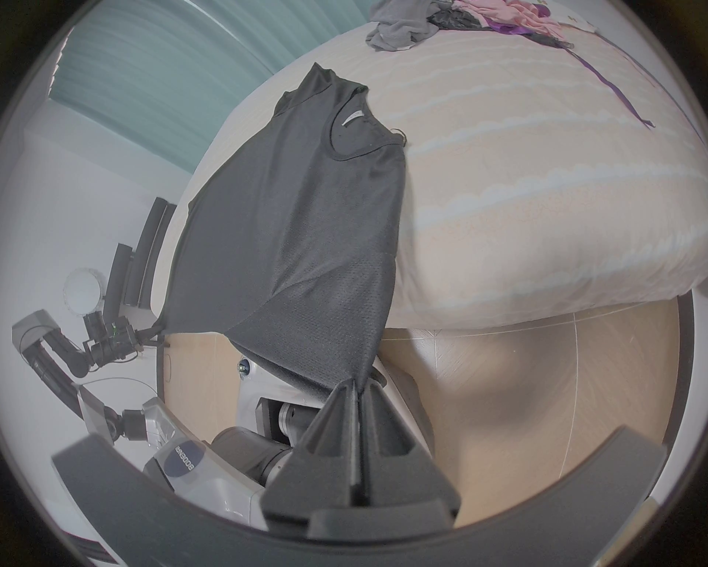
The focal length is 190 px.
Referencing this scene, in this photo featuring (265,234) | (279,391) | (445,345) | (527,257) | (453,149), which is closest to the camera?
(527,257)

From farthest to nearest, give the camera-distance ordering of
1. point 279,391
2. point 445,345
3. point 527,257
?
1. point 445,345
2. point 279,391
3. point 527,257

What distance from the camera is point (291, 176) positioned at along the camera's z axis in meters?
0.22

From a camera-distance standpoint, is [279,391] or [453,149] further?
[279,391]

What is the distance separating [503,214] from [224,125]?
4.808 feet

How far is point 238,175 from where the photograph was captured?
1.036 feet

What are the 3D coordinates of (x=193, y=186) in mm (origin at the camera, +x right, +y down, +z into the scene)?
(-695, -421, 618)

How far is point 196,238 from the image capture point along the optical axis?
1.170 ft

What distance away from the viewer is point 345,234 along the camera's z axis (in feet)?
0.54

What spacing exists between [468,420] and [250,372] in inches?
22.14

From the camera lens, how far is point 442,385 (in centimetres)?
43.5

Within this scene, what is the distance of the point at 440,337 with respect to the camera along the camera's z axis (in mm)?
470

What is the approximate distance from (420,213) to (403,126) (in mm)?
121

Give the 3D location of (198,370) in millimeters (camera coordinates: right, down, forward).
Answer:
(-1077, 605, 1035)

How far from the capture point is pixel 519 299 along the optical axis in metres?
0.12

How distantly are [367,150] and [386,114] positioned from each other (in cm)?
7.4

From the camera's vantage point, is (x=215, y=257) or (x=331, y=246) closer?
(x=331, y=246)

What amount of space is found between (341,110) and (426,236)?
0.789 feet

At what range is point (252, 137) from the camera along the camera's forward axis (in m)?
0.35

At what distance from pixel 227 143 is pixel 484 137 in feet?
2.63

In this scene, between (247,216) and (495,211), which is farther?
(247,216)

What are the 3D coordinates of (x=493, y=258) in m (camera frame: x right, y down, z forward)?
(0.096, -0.017, 0.112)

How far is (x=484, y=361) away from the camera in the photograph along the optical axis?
401 mm
